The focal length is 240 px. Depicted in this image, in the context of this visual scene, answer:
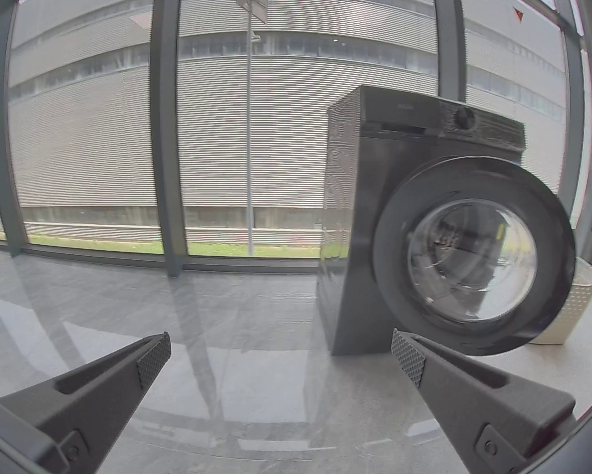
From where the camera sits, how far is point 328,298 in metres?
0.848

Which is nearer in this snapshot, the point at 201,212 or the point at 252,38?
the point at 252,38

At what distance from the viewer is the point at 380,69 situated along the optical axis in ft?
3.283

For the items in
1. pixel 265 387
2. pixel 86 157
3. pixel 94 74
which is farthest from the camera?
pixel 86 157

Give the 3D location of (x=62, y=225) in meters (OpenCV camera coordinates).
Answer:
(-1.576, -0.042, 1.156)

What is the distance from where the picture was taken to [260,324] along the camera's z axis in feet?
3.027

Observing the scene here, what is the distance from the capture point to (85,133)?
3.167 feet

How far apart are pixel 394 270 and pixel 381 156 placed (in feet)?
0.994

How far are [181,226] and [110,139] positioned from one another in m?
0.652

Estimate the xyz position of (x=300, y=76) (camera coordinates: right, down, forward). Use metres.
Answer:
(0.035, -0.768, 0.992)

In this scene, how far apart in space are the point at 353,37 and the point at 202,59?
763 millimetres

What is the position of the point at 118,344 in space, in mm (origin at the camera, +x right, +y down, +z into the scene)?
(-651, 419, 706)

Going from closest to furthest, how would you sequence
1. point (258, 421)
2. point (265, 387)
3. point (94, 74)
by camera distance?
point (258, 421)
point (265, 387)
point (94, 74)

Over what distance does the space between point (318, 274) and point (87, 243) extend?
1488mm

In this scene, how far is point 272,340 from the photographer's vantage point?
2.778 feet

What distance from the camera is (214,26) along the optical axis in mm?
850

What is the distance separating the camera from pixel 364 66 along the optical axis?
99.0cm

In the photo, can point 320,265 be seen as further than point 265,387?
Yes

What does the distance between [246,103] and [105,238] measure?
47.33 inches

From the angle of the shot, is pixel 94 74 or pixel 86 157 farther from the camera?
pixel 86 157

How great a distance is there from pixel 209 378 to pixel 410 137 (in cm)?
89.1

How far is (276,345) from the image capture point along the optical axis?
82.6cm

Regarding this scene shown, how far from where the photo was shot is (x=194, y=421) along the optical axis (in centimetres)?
52.4
